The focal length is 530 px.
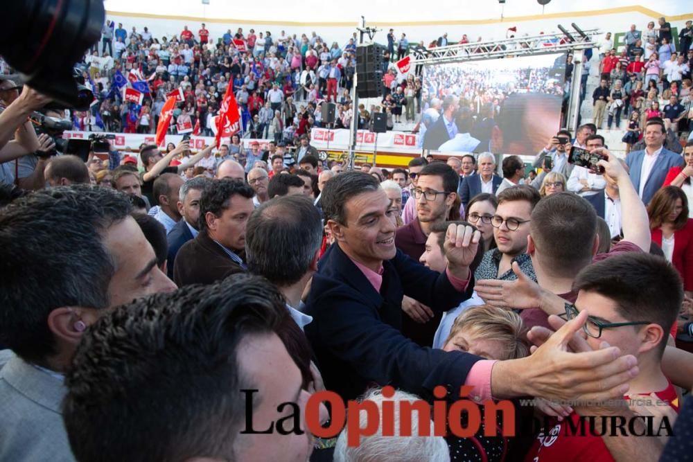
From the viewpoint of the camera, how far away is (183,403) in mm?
853

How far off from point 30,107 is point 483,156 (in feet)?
20.1

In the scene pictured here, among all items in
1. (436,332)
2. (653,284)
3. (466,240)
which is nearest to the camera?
(653,284)

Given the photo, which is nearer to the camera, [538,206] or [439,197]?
[538,206]

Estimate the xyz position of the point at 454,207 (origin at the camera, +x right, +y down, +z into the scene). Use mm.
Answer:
(952, -208, 4703)

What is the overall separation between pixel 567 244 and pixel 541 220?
154 mm

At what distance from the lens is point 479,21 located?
86.4 feet

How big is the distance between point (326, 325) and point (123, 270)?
756 millimetres

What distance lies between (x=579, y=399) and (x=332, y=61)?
961 inches

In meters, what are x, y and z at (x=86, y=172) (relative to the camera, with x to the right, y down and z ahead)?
(-1.99, -0.45, 4.08)

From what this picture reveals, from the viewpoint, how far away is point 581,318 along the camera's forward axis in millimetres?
1188

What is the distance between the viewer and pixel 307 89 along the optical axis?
77.6 feet

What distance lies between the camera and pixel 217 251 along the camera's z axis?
10.2 feet

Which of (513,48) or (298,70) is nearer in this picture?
(513,48)

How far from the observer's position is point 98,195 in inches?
57.1

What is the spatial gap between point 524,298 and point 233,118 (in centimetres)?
807

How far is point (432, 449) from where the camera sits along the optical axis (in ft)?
4.40

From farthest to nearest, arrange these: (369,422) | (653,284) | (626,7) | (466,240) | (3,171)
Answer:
(626,7) → (3,171) → (466,240) → (653,284) → (369,422)

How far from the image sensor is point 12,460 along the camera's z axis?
114 centimetres

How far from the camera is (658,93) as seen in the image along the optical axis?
15.7 m

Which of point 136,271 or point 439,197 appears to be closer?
point 136,271

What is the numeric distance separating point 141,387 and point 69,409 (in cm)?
15

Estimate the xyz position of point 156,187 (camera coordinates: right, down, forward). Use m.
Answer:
(-1.79, -0.41, 5.04)
